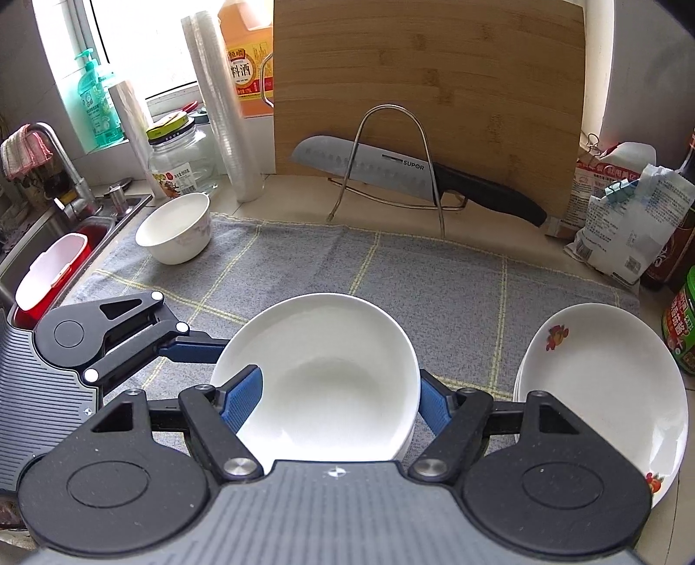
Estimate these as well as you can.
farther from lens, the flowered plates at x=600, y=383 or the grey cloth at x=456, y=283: grey cloth
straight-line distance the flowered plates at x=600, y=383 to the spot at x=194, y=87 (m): 0.80
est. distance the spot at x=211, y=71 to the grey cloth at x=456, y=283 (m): 0.39
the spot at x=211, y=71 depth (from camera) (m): 0.31
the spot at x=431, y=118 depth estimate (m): 0.29
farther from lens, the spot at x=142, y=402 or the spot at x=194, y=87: spot at x=194, y=87
